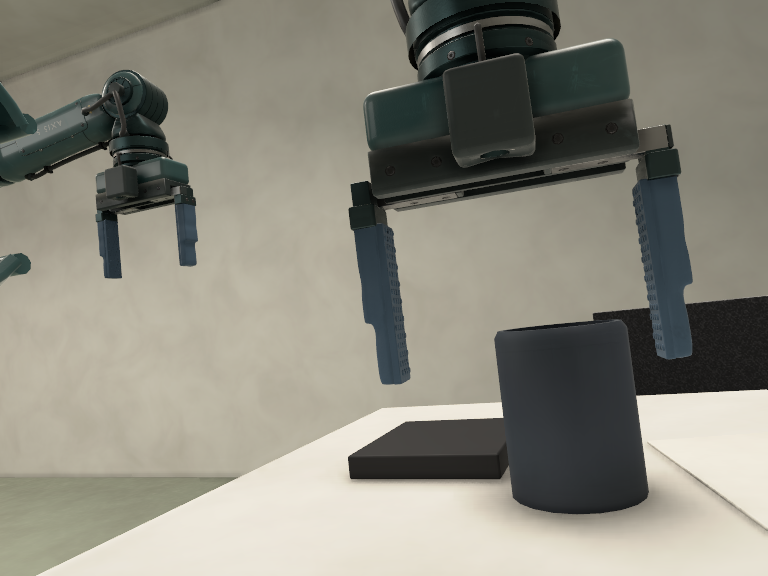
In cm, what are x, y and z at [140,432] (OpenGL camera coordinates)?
(-172.4, -102.3, -404.0)

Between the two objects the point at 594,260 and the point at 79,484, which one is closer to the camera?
the point at 594,260

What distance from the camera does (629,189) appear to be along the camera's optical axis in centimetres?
289.9

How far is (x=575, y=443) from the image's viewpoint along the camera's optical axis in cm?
35.4

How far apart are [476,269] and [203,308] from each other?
1.879m

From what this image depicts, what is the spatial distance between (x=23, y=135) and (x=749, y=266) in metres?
3.043

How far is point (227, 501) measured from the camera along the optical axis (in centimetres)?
46.1

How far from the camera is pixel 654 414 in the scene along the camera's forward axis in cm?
62.0

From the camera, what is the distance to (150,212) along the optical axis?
13.258 feet

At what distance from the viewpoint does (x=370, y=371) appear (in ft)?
11.165

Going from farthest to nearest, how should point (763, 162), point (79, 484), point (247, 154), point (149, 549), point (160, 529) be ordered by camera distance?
point (79, 484)
point (247, 154)
point (763, 162)
point (160, 529)
point (149, 549)

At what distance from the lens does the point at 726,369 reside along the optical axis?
3.460ft

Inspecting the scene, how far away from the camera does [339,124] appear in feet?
11.505

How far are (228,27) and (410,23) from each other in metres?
4.060

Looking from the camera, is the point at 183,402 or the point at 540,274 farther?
the point at 183,402

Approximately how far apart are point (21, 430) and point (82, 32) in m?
3.047

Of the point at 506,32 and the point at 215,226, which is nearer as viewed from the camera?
the point at 506,32

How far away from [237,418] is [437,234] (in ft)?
5.853

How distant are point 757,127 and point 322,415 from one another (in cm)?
276.7

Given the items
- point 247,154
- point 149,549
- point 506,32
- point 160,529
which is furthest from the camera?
point 247,154

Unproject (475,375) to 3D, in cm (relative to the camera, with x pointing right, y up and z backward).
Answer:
(50.8, -48.6, -317.2)

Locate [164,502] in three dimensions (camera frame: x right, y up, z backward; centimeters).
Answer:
(-127.9, -125.0, -332.6)

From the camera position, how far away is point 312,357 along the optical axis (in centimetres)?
354.7
